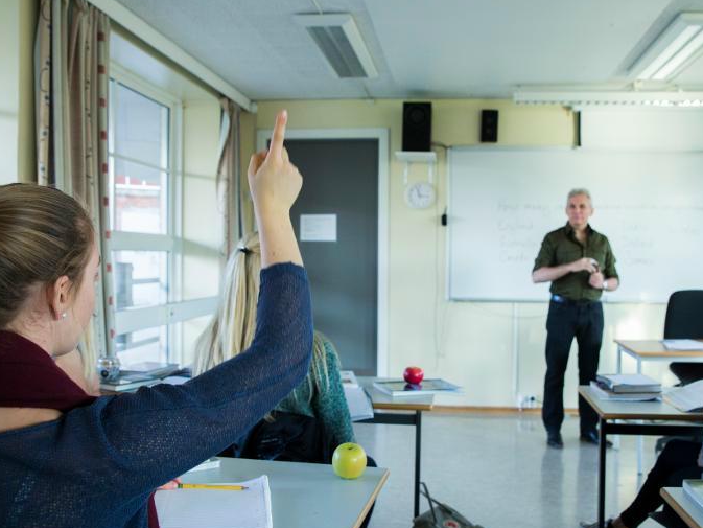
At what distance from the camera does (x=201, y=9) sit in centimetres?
338

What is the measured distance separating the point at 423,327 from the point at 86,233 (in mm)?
4424

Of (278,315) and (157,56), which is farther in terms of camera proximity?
(157,56)

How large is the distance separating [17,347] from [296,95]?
4.66 m

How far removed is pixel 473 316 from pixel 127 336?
8.51 ft

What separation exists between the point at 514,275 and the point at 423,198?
960 mm

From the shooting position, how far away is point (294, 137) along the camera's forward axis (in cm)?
528

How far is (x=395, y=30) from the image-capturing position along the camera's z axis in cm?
358

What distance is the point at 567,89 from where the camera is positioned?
4688 mm

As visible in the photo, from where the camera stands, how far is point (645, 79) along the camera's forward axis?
441cm

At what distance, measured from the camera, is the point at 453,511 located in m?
2.43

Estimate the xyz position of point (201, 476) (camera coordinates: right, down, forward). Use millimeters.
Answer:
(-373, 529, 1589)

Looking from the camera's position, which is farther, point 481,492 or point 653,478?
point 481,492

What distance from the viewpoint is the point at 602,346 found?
15.8ft

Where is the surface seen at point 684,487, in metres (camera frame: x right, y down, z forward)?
(0.82, 0.55, 1.49)

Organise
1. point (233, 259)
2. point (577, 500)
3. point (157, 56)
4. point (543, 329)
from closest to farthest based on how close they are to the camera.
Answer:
1. point (233, 259)
2. point (577, 500)
3. point (157, 56)
4. point (543, 329)

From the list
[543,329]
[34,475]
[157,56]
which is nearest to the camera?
[34,475]

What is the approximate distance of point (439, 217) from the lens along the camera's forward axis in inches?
200

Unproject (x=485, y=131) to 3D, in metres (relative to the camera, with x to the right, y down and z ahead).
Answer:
(1.06, -1.05, 4.93)

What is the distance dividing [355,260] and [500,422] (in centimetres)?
174

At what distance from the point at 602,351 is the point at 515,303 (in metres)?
0.79

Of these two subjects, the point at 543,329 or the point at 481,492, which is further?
the point at 543,329

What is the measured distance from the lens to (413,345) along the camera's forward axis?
5.15m
